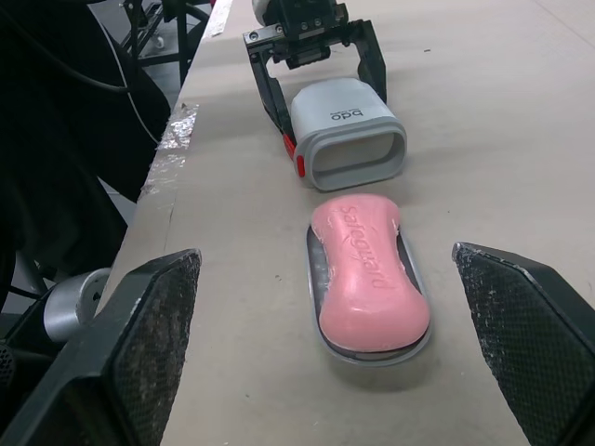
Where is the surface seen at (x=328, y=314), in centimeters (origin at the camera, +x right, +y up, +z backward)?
(1.3, -3.9, -15.8)

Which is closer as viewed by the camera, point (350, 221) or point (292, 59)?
point (350, 221)

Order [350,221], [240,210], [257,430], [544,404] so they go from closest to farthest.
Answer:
1. [544,404]
2. [257,430]
3. [350,221]
4. [240,210]

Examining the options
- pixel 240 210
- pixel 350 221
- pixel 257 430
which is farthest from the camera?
pixel 240 210

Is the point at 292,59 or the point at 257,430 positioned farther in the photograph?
the point at 292,59

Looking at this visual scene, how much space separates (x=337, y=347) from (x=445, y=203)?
116 millimetres

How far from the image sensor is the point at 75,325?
11.18 inches

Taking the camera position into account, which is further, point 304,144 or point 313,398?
point 304,144

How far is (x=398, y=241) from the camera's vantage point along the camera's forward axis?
208 mm

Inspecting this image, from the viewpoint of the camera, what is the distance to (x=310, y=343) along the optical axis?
0.566 feet

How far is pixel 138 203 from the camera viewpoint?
26.0 cm

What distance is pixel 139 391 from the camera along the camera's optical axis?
62 mm

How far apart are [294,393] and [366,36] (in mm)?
244

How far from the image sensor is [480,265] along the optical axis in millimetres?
87

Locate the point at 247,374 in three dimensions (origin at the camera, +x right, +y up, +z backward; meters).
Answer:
(-0.023, -0.069, -0.165)

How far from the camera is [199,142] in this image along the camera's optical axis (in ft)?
0.99

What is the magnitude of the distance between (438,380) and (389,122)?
0.14 m

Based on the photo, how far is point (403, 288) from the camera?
156 mm

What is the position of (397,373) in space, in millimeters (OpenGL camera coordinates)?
(43, -66, -158)

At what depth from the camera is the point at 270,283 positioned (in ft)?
0.65

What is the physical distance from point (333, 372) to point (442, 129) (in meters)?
0.20

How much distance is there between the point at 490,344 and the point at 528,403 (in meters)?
0.01

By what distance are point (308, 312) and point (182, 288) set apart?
10.9cm
